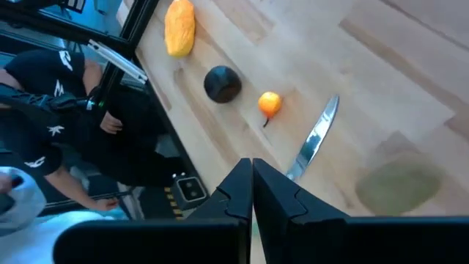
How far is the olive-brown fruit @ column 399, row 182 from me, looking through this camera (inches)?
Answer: 9.5 inches.
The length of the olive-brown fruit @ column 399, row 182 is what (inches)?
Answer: 2.9 inches.
